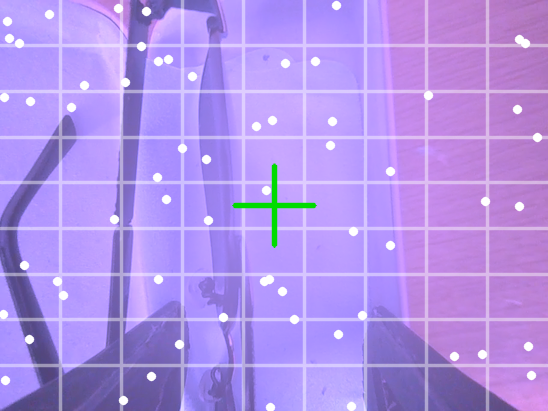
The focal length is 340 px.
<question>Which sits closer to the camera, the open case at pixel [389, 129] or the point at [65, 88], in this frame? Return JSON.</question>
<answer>{"estimate": "open case at pixel [389, 129]"}</answer>
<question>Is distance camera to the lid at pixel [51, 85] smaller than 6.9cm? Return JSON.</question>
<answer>{"estimate": false}</answer>
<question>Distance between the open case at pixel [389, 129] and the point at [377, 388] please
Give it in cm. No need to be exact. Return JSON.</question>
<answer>{"estimate_cm": 7}</answer>
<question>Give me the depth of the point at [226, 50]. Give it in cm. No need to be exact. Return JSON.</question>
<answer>{"estimate_cm": 11}</answer>
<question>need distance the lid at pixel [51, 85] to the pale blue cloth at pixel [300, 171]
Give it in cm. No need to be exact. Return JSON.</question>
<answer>{"estimate_cm": 10}</answer>
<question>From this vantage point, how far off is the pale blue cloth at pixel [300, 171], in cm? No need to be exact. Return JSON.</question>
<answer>{"estimate_cm": 10}</answer>
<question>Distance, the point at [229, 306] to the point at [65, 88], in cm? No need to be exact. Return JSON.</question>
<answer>{"estimate_cm": 10}</answer>
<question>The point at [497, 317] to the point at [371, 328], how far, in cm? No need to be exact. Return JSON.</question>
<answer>{"estimate_cm": 3}</answer>
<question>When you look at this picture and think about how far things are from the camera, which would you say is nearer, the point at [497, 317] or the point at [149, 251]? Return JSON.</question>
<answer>{"estimate": "point at [497, 317]"}</answer>
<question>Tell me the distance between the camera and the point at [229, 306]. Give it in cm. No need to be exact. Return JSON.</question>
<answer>{"estimate_cm": 10}</answer>
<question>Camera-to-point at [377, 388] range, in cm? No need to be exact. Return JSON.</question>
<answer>{"estimate_cm": 9}</answer>
